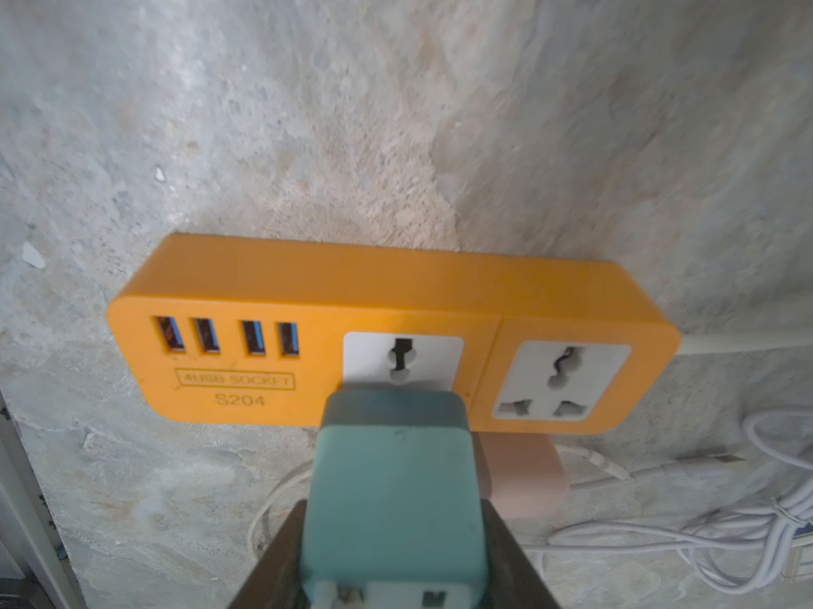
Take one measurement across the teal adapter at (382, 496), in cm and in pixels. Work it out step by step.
Physical size ≈ 3.7 cm
Edge pixels: (308, 496), (480, 496)
Apparent size = 480 − 308 = 172 px
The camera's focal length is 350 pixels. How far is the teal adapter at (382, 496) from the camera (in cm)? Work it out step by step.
Distance from the camera = focal length × physical size / apparent size = 350 × 3.7 / 172 = 7.5 cm
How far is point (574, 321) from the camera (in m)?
0.092
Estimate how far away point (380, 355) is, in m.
0.095
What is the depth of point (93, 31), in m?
0.082
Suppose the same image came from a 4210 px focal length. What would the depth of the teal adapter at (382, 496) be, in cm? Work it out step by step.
Distance from the camera = focal length × physical size / apparent size = 4210 × 3.7 / 172 = 90.6 cm
